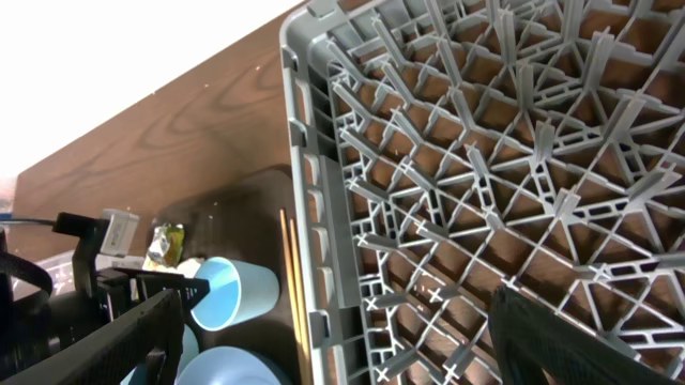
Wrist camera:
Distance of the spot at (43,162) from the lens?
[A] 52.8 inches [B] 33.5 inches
B
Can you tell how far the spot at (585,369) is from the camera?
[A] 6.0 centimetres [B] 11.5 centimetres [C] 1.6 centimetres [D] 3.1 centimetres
A
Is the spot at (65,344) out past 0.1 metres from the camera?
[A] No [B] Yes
B
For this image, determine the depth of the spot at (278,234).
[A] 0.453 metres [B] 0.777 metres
A
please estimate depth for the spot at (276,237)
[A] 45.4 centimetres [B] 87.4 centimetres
A
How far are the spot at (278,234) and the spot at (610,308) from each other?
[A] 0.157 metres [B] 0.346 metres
B
